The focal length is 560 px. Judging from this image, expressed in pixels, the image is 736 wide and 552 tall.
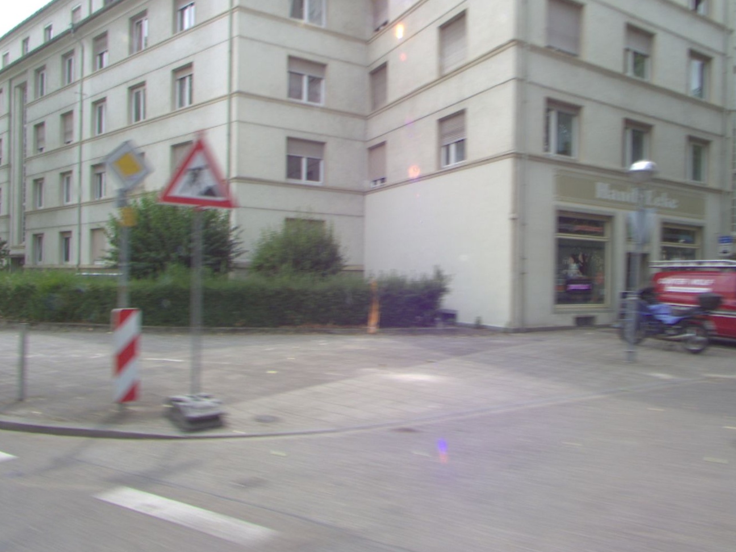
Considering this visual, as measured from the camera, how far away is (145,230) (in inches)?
646

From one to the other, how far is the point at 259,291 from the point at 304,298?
1.09 metres

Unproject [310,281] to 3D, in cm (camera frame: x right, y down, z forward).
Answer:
(-138, 14, 1407)

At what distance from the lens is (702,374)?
9.13 m

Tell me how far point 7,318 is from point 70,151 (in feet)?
55.2

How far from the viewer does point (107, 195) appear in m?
28.4

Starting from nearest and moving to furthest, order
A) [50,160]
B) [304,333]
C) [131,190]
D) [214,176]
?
[214,176] → [131,190] → [304,333] → [50,160]

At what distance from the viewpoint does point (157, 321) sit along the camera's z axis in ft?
48.3

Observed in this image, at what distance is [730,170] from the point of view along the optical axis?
66.4ft

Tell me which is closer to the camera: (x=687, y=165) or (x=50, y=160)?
(x=687, y=165)

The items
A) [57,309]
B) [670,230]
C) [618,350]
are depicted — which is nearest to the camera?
[618,350]

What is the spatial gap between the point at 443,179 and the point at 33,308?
40.8 feet

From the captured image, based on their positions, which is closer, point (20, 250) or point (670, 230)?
point (670, 230)

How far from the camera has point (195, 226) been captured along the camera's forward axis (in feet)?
55.3

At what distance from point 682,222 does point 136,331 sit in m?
18.5

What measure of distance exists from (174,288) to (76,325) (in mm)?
3116

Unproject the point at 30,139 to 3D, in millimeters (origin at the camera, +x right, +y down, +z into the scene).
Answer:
(-19527, -7655, 34573)

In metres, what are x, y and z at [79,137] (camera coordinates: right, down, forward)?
(-14.68, -6.81, 30.13)

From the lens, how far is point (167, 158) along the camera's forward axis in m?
24.2

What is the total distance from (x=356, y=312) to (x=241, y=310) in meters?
2.89

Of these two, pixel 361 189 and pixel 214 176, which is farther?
pixel 361 189

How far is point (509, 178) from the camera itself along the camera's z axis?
15354mm

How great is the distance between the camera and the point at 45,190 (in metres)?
33.9
